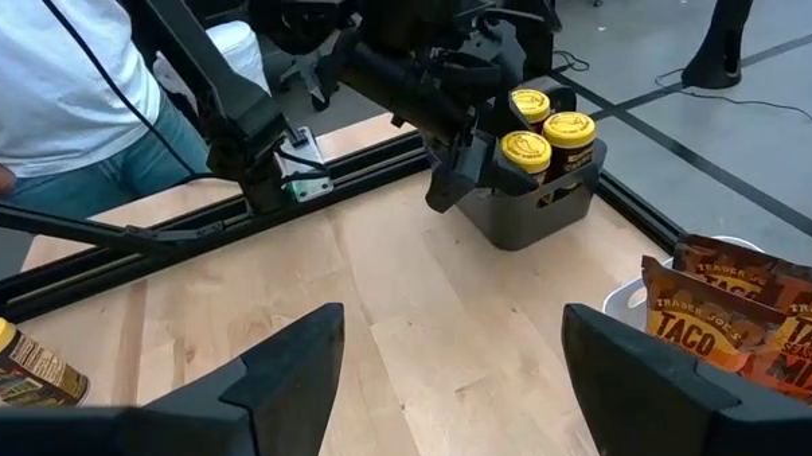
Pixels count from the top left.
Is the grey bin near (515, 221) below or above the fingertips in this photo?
In the photo, the grey bin near (515, 221) is above the fingertips.

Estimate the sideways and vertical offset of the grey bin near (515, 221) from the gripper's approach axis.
To line the gripper up with the grey bin near (515, 221) in its own frame, it should move 9.2 cm to the right and 7.6 cm down.

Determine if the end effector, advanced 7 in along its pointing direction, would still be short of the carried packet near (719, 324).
no

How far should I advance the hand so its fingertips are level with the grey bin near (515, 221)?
About 31.9 cm, forward only.

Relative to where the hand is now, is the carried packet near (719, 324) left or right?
Right, that's it.

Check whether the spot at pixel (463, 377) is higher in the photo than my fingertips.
No.

